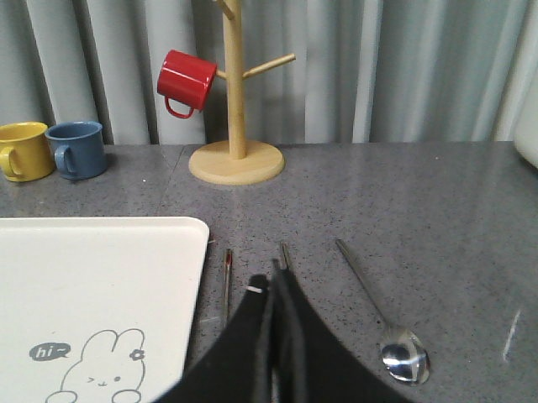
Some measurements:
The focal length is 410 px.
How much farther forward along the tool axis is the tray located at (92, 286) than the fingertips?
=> About 247 millimetres.
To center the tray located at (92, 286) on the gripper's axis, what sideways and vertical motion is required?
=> Left 173 millimetres, down 157 millimetres.
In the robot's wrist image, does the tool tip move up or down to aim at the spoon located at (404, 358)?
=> Down.
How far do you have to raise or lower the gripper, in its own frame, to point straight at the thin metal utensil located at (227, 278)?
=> Down 154 millimetres.
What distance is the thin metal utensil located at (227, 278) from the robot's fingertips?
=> About 303 millimetres.
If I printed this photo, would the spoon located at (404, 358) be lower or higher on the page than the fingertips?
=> Lower.
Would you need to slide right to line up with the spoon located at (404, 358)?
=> Yes.
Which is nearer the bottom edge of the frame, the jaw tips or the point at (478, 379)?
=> The point at (478, 379).
